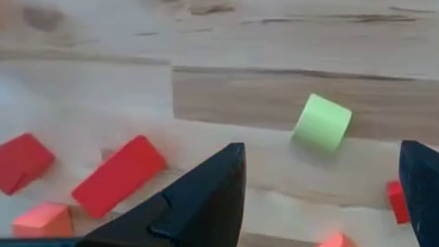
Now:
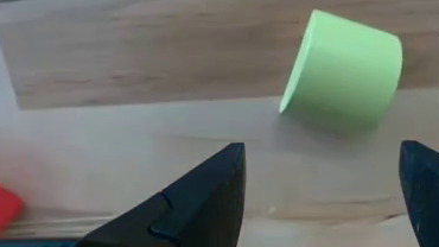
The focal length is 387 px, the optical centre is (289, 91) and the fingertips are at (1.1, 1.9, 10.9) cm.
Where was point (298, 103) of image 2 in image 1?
[297, 136]
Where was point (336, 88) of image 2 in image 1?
[313, 132]
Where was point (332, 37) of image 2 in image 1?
[318, 107]
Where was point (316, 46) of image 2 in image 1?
[308, 110]
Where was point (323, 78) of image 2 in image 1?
[309, 126]
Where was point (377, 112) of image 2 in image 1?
[334, 146]
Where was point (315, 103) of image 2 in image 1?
[304, 137]
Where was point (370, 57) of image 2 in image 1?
[334, 119]
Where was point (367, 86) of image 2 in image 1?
[330, 133]
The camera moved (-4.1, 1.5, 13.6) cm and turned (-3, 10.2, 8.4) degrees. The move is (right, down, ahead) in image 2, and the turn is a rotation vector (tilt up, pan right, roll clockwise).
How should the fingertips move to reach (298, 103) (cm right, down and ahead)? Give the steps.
Same point in image 1: (297, 136)
Lens distortion: small
Corrected for the turn = (297, 136) rotated by (3, -10.2, -8.4) degrees = (233, 119)
Shift in x = 233 − 298 = -65 px
Pixels from centre = 233 − 289 = -56 px
Depth = (focal length × move right − pixels from centre × move ahead) / shift = (387 × (-4.1) − (-56) × 13.6) / (-65) = (-1586.7 − (-761.6)) / (-65) = -825.1 / (-65) = 12.7 cm
Right of the camera = (x − centre x) × depth / focal length = (298 − 289) × 12.7 / 387 = 0.3 cm
Down from the camera = (y − centre y) × depth / focal length = (103 − 91) × 12.7 / 387 = 0.4 cm
From the fingertips = (right, down, depth) − fingertips = (0.3, 0.4, 12.7) − (1.1, 1.9, 10.9) = (-0.8, -1.5, 1.8) cm
Between the fingers? no
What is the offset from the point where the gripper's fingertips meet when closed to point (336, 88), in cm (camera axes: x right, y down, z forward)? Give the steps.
Same point in image 1: (313, 132)
Lens distortion: small
Corrected for the turn = (313, 132) rotated by (3, -10.2, -8.4) degrees = (248, 113)
Shift in x = 248 − 336 = -88 px
Pixels from centre = 248 − 289 = -41 px
Depth = (focal length × move right − pixels from centre × move ahead) / shift = (387 × (-4.1) − (-41) × 13.6) / (-88) = (-1586.7 − (-557.6)) / (-88) = -1029.1 / (-88) = 11.7 cm
Right of the camera = (x − centre x) × depth / focal length = (336 − 289) × 11.7 / 387 = 1.4 cm
Down from the camera = (y − centre y) × depth / focal length = (88 − 91) × 11.7 / 387 = -0.1 cm
From the fingertips = (right, down, depth) − fingertips = (1.4, -0.1, 11.7) − (1.1, 1.9, 10.9) = (0.3, -2.0, 0.8) cm
Between the fingers? maybe
